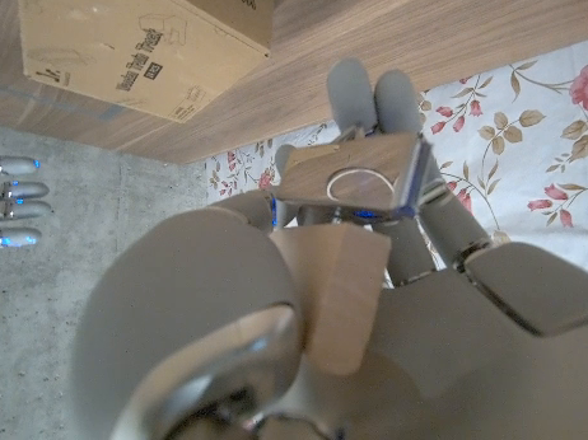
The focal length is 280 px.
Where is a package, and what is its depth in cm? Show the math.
Position in the image: (144, 45)
Edges: (23, 52), (267, 52)
Apparent size = 267 - 23 = 244 px
Actual size ≈ 20.8 cm
Distance from the camera = focal length · actual size / apparent size = 280 · 20.8 / 244 = 23.9 cm
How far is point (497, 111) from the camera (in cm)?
37.6
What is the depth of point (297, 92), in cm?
43.6
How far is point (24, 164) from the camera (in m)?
0.28
